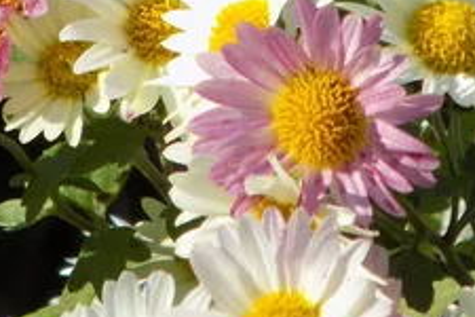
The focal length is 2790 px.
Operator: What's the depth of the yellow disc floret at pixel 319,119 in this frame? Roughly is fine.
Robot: Roughly 0.51 metres from the viewpoint.
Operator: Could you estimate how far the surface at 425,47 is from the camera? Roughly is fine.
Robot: About 0.54 metres.
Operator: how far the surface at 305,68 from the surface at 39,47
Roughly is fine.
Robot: About 0.08 metres, straight-line.
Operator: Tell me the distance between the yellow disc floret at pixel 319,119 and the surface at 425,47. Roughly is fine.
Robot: They're about 0.04 metres apart.
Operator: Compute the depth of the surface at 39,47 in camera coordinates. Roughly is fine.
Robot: Close to 0.57 metres.
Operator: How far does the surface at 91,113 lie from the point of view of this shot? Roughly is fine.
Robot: It's 0.57 metres away.
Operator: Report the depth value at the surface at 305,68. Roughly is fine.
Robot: Maybe 0.51 metres.
